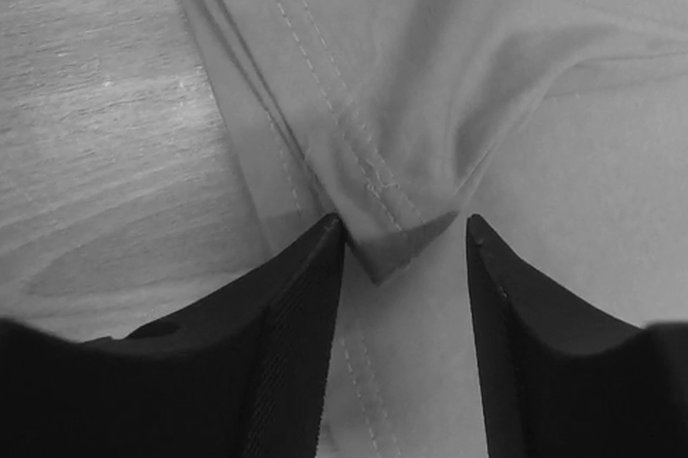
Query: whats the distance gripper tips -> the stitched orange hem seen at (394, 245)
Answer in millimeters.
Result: 11 mm
